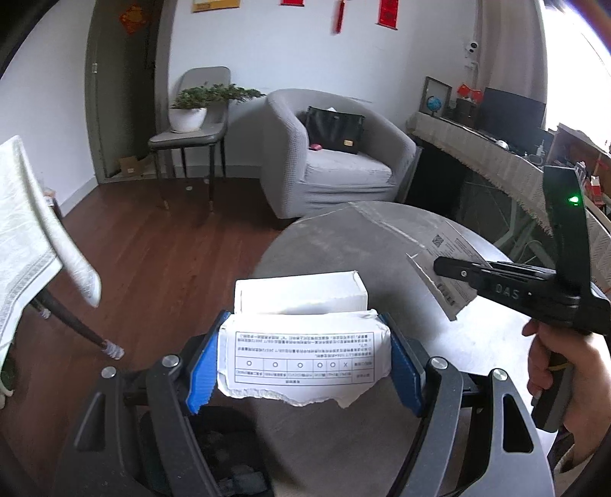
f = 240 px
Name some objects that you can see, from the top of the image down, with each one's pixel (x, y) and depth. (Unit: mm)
- picture frame: [432, 86]; 1158 mm
- blue globe: [434, 103]; 1183 mm
- green potted plant: [188, 113]; 957 mm
- grey chair: [213, 130]; 1047 mm
- black handbag: [342, 132]; 1123 mm
- grey armchair: [296, 180]; 921 mm
- torn cardboard piece: [453, 296]; 201 mm
- torn cardboard piece: [294, 360]; 88 mm

